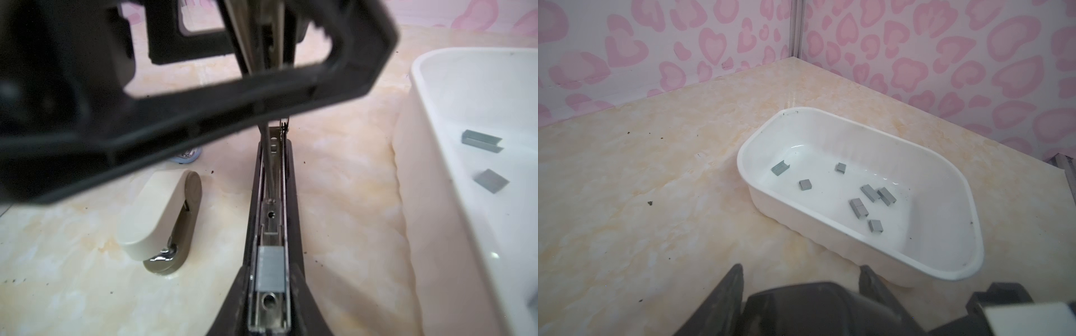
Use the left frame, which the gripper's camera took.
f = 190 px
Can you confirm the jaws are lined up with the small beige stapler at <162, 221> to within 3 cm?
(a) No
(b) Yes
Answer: a
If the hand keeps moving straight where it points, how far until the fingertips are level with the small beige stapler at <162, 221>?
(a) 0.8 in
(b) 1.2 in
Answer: a
